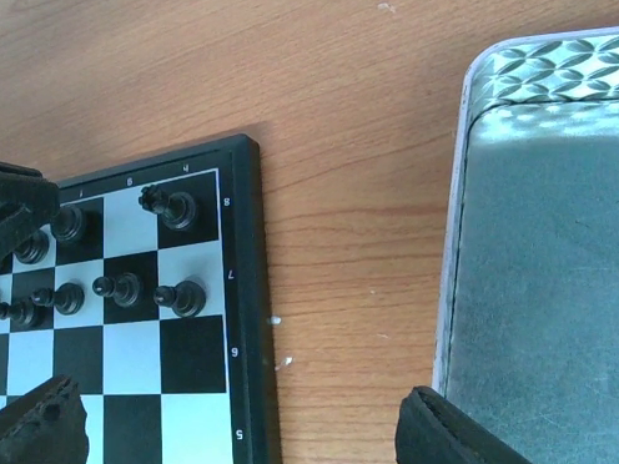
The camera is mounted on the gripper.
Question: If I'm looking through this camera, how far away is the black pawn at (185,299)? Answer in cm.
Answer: 20.4 centimetres

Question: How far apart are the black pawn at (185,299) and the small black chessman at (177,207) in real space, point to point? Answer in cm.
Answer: 4.1 centimetres

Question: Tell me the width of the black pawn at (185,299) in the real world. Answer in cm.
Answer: 1.4 centimetres

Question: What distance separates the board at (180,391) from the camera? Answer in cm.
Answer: 20.5 centimetres

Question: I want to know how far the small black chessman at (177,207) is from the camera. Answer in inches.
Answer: 8.4 inches

